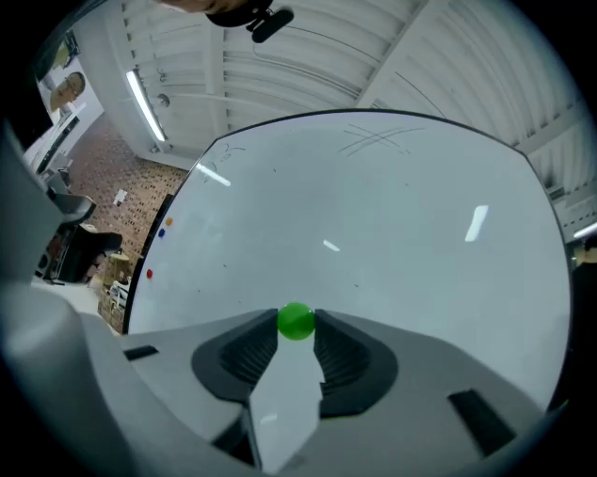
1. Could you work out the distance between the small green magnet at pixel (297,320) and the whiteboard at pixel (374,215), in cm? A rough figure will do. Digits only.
16
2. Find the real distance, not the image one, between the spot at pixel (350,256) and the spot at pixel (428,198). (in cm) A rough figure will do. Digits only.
15
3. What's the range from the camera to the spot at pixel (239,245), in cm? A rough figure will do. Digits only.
22
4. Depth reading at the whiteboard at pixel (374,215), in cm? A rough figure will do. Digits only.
18
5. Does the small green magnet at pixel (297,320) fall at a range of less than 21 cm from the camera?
Yes.
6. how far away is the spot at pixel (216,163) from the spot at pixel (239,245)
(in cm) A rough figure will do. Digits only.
34
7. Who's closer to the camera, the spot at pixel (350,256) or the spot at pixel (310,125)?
spot at pixel (350,256)
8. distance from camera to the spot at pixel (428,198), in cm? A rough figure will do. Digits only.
16
